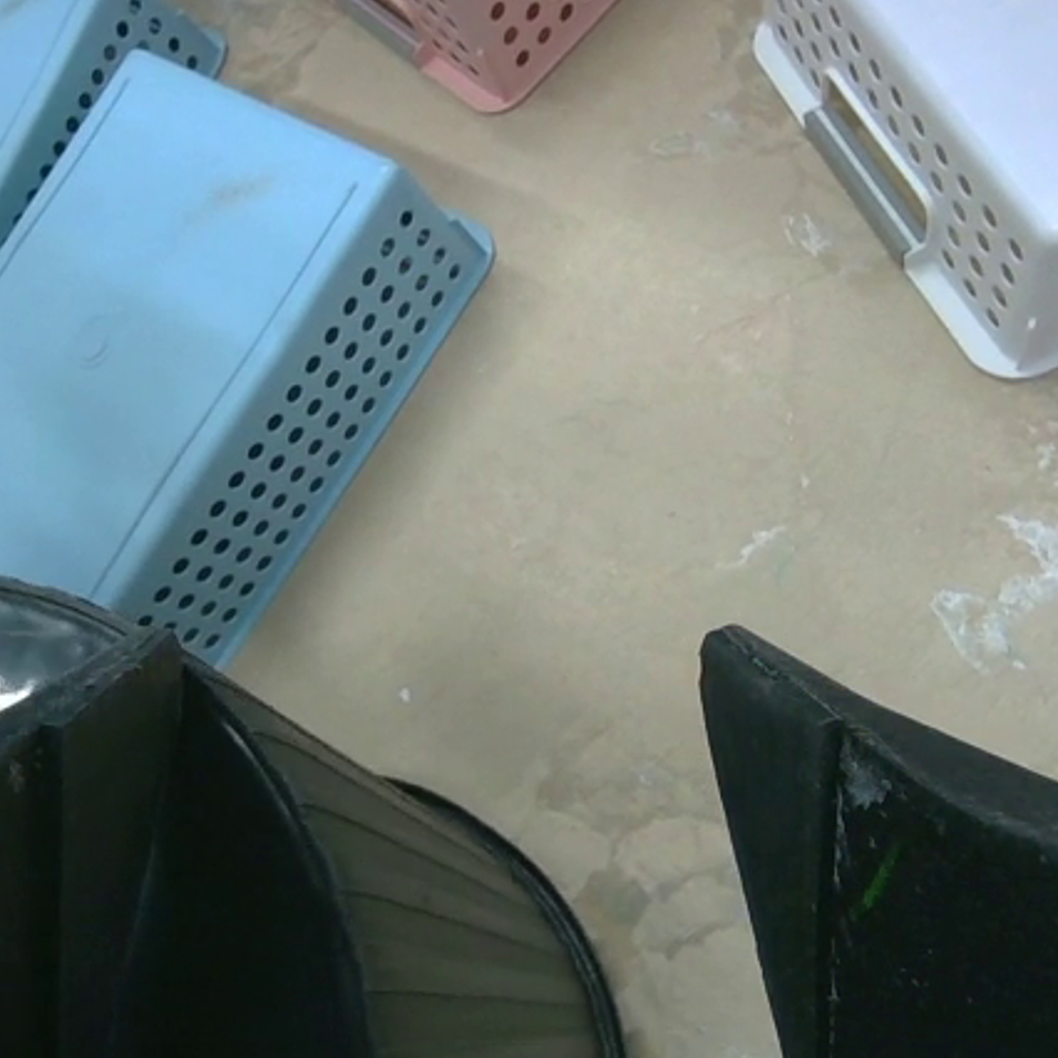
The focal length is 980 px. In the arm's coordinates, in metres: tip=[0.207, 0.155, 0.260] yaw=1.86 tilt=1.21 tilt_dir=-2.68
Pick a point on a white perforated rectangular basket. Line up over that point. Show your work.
White perforated rectangular basket: at (1014, 93)
Spot straight below the gripper: (718, 748)
Offset right in the image ~ 0.121 m
Offset up in the image ~ 0.193 m
Image right, in the arm's axes = (cos(yaw), sin(yaw)) = (cos(1.86), sin(1.86)) = (-0.285, 0.958)
Image up, in the arm's axes = (-sin(yaw), cos(yaw)) = (-0.958, -0.285)
Move = offset right * image right + offset up * image up = 0.121 * (-0.285, 0.958) + 0.193 * (-0.958, -0.285) = (-0.219, 0.061) m
Target = tip + move = (0.207, 0.155) + (-0.219, 0.061) = (-0.012, 0.216) m
Length of the move = sqrt((-0.219)**2 + 0.061**2) = 0.227 m
Lined up before the move (within 0.02 m)? 0.227 >= 0.02, so no
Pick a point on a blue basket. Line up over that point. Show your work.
Blue basket: at (214, 309)
Spot straight below the gripper: (718, 748)
Offset right in the image ~ -0.183 m
Offset up in the image ~ 0.184 m
Image right, in the arm's axes = (cos(yaw), sin(yaw)) = (cos(1.86), sin(1.86)) = (-0.285, 0.958)
Image up, in the arm's axes = (-sin(yaw), cos(yaw)) = (-0.958, -0.285)
Move = offset right * image right + offset up * image up = -0.183 * (-0.285, 0.958) + 0.184 * (-0.958, -0.285) = (-0.124, -0.228) m
Target = tip + move = (0.207, 0.155) + (-0.124, -0.228) = (0.083, -0.073) m
Length of the move = sqrt((-0.124)**2 + (-0.228)**2) = 0.260 m
Lined up before the move (within 0.02 m)? 0.260 >= 0.02, so no
